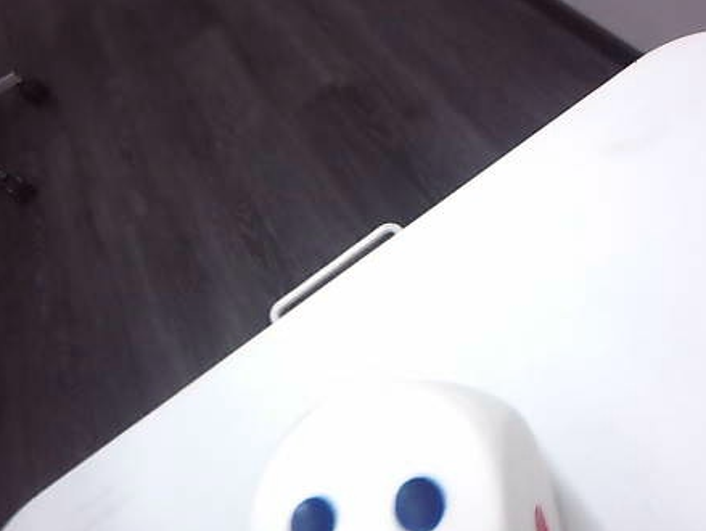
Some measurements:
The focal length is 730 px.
Q1. Where along the depth axis is the dark wooden floor located at [216, 103], counting from the camera? In metres, please. Roughly is fine.
A1. 1.77

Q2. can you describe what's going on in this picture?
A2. a white surface with rounded corners cuts diagonally across the view, with a pale handle-like bar along its edge. at the bottom there's a blurry white rounded object with two blue dots and a bit of red on its side. beyond the surface is a dark wood-look floor, with a couple of dark bits at the left edge.

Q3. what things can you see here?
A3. a white table, a light-coloured handle on its edge, a white object with blue dots and a red mark, a dark floor, some dark bits at the left and a bit of grey wall.

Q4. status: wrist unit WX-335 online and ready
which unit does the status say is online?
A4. the status says it's unit WX-335.

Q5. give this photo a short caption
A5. white dotted object by a table edge

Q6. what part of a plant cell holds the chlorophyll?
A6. the chloroplasts

